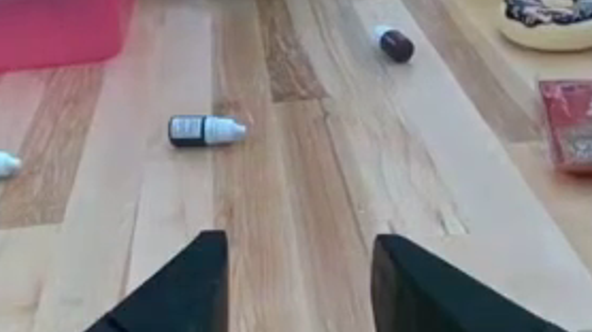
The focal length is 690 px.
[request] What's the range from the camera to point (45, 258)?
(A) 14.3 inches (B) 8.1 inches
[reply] A
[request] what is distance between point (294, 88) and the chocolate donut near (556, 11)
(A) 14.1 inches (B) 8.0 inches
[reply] B
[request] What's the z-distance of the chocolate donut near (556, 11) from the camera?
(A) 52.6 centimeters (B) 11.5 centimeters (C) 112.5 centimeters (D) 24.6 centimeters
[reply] A
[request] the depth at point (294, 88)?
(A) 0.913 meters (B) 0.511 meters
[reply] B
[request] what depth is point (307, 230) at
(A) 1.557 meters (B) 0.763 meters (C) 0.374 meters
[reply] C
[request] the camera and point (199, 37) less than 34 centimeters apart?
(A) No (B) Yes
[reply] A
